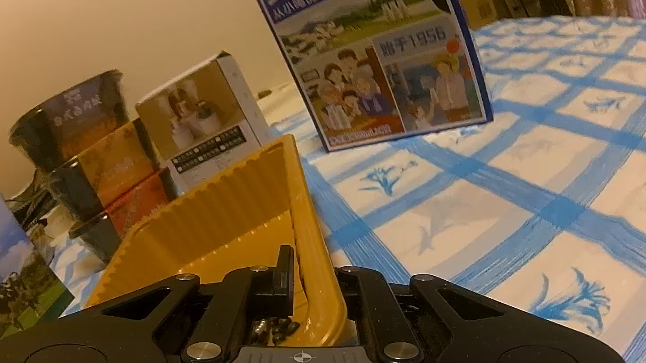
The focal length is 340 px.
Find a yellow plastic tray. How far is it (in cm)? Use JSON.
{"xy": [234, 222], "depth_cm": 33.4}
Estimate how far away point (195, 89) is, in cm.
41.1
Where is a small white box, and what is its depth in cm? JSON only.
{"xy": [204, 120], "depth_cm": 42.7}
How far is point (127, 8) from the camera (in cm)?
103.4
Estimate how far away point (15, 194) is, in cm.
108.0
